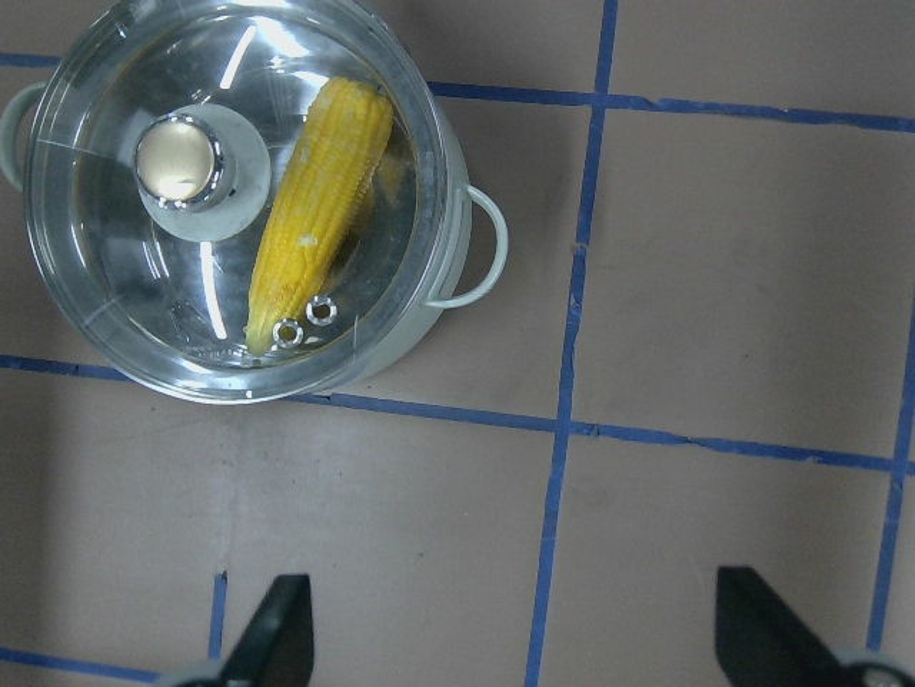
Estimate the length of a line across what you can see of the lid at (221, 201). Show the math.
Physical span ≈ 23.8 cm
Edges: (26, 201), (445, 201)
Span in pixels = 445 − 26 = 419 px
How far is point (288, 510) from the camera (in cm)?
50.6
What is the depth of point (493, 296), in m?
0.487
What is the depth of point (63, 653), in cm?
52.7
